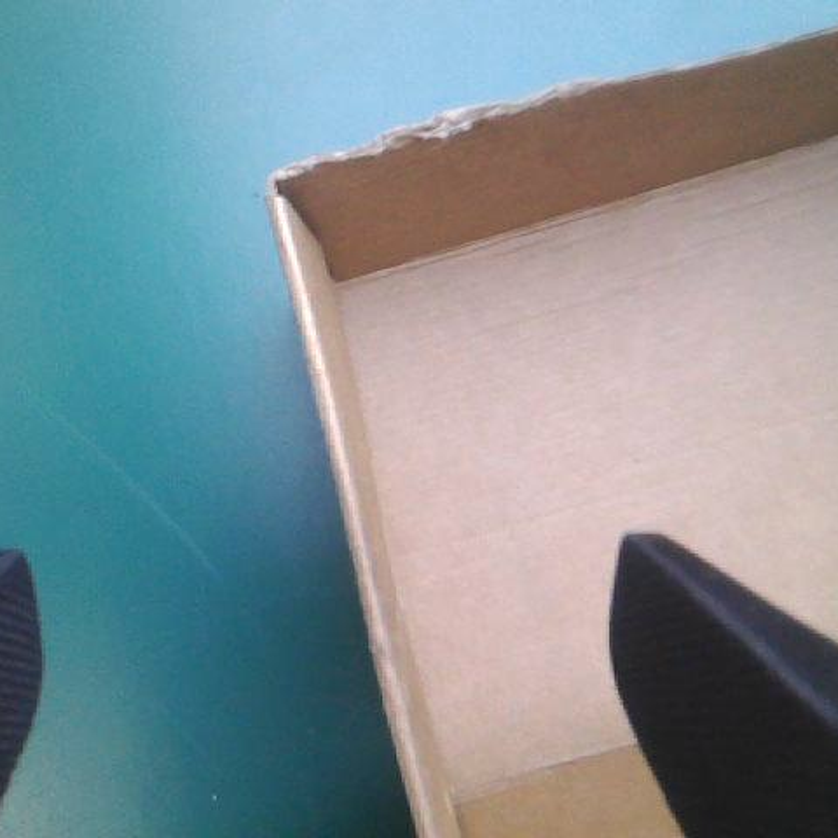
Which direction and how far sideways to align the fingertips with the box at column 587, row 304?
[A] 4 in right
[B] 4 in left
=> A
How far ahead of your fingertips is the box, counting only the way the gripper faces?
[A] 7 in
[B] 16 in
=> A
